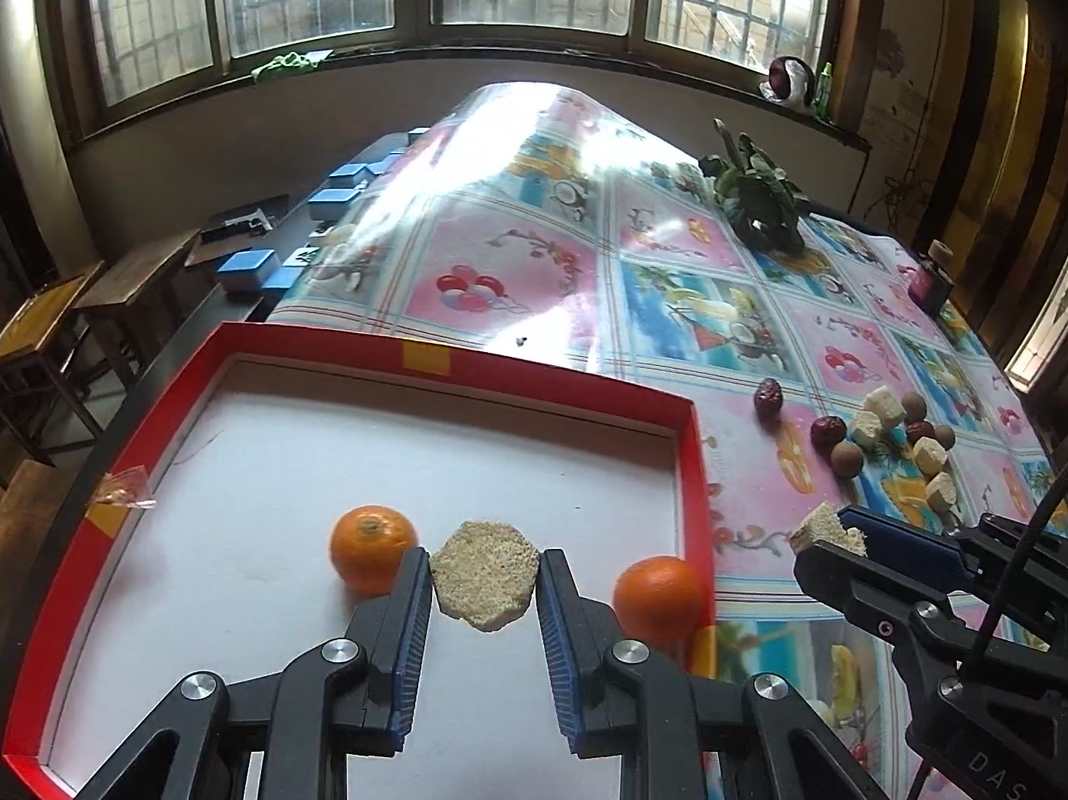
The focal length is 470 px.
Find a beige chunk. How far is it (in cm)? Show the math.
Location: (485, 583)
Edge pixels: (437, 551), (532, 595)
Apparent size = √((532 - 437)² + (595 - 551)²) = 105 px
Actual size ≈ 2.6 cm
Depth = focal length × actual size / apparent size = 470 × 2.6 / 105 = 11.6 cm
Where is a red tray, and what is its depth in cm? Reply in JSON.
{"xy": [686, 474], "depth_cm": 20.9}
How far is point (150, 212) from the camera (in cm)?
120.1
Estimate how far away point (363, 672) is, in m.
0.075
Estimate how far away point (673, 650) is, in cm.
16.5
